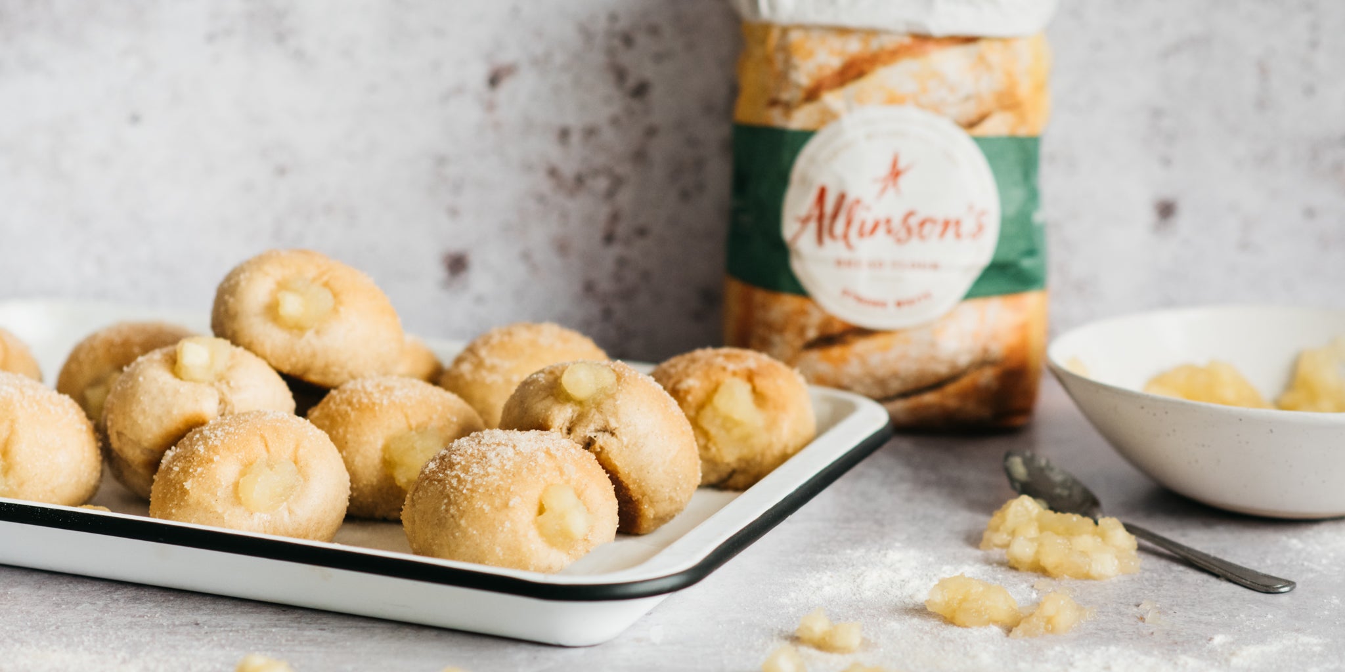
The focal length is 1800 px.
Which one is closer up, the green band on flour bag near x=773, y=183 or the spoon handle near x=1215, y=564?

spoon handle

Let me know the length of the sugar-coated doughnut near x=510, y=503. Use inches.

2.4

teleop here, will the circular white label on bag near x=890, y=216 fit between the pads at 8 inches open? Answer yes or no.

Yes

